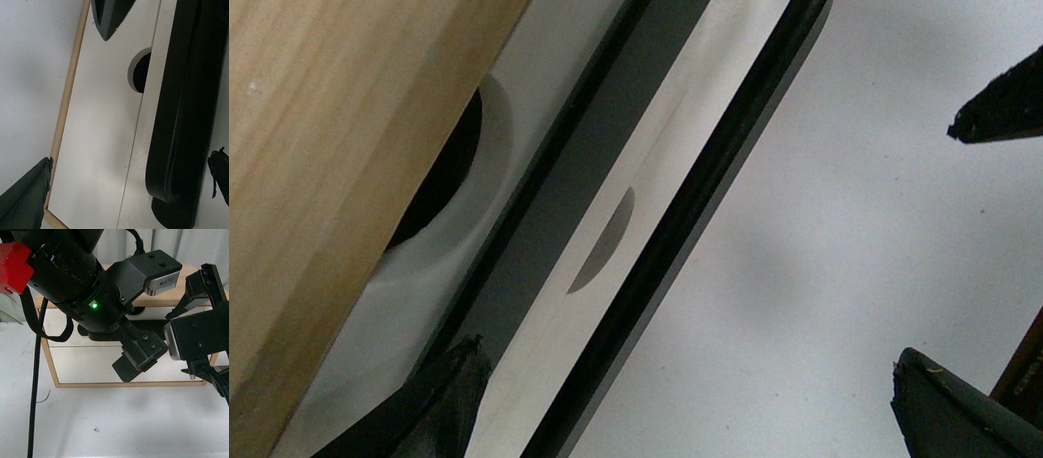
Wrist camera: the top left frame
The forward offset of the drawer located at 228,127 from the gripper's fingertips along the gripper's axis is 1.8 centimeters.
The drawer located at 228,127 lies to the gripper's right.
